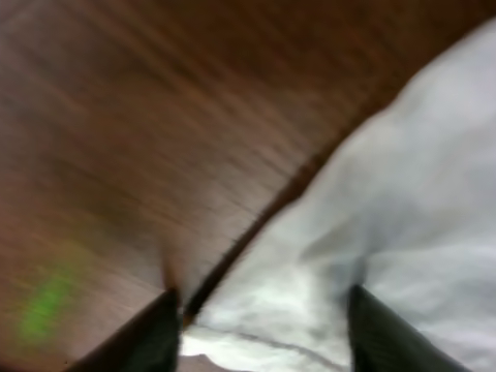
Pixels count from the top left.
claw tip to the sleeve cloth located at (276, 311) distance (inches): 0.2
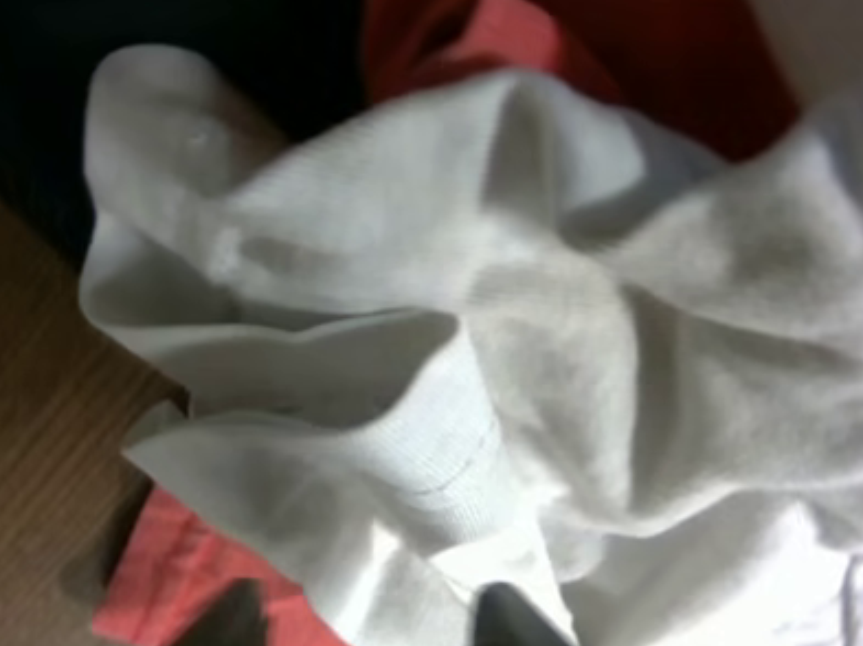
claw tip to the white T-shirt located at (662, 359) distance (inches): 2.0
